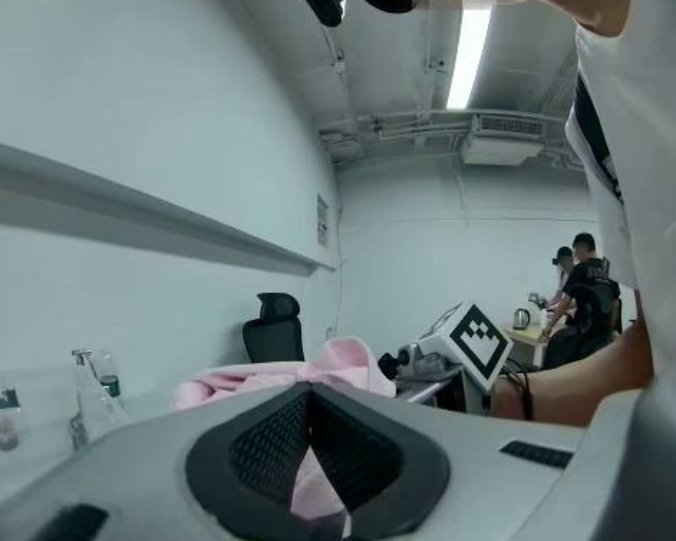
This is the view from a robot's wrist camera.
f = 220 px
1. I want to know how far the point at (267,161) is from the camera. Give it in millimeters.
Its depth is about 1245 mm.
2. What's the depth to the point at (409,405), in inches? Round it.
Its depth is about 3 in.
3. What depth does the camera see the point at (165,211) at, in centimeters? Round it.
About 66 cm from the camera.
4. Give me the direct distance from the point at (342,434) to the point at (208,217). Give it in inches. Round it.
About 37 in, straight-line.
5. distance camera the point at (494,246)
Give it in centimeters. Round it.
Depth: 251 cm.
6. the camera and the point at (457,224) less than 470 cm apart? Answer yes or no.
Yes.
